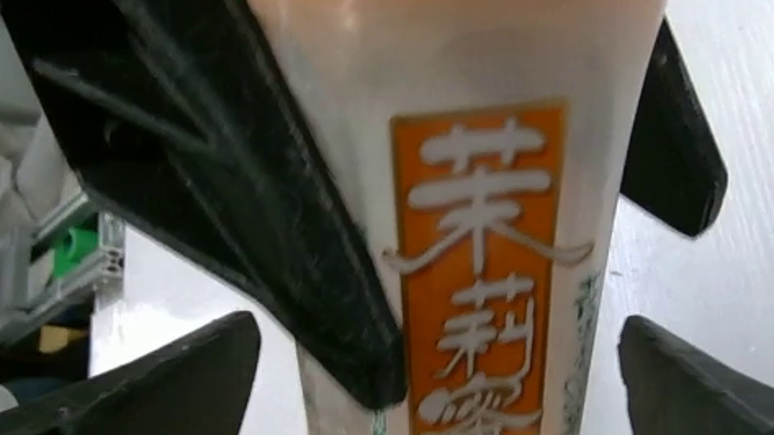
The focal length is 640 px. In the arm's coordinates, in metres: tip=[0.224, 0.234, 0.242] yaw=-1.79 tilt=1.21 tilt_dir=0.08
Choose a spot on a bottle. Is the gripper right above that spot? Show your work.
Bottle: pixel (459, 10)
Going straight down, the gripper lands at: (727, 370)
Gap right in the image ≈ 0.061 m (as if seen from straight overhead; perspective puts the point's pixel left of the landing spot)
Gap up in the image ≈ 0.022 m
Image right, in the arm's axes = (cos(yaw), sin(yaw)) = (cos(-1.79), sin(-1.79)) = (-0.217, -0.976)
Image up, in the arm's axes = (-sin(yaw), cos(yaw)) = (0.976, -0.217)
Move = gap right · image right + gap up · image up = 0.061 · (-0.217, -0.976) + 0.022 · (0.976, -0.217) = (0.008, -0.064) m
Goal = tip + move = (0.224, 0.234) + (0.008, -0.064) = (0.232, 0.170) m
Distance to move = √(0.008² + (-0.064)²) = 0.064 m
Lined up (within 0.02 m)? 0.064 ≥ 0.02, so no
